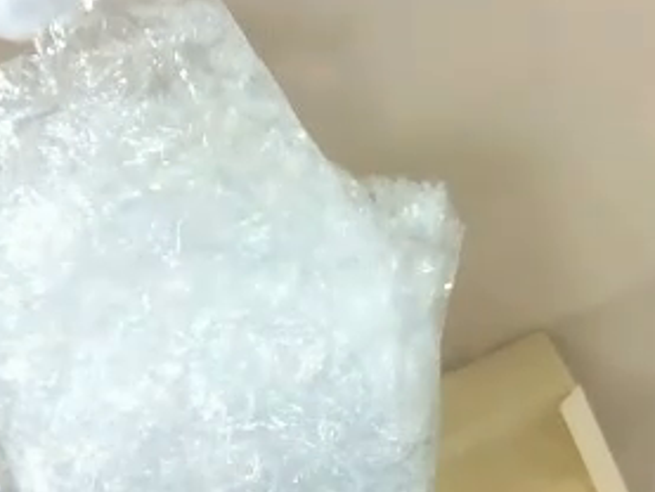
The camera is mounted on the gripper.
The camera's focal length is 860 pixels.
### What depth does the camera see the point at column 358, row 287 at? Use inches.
3.9 inches, roughly.

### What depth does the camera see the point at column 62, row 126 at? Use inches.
4.0 inches, roughly.

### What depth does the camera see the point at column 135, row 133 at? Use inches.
4.0 inches, roughly.

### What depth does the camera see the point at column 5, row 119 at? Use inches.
4.1 inches, roughly.

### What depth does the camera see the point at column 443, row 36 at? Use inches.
18.3 inches, roughly.

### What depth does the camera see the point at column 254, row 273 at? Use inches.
3.9 inches, roughly.

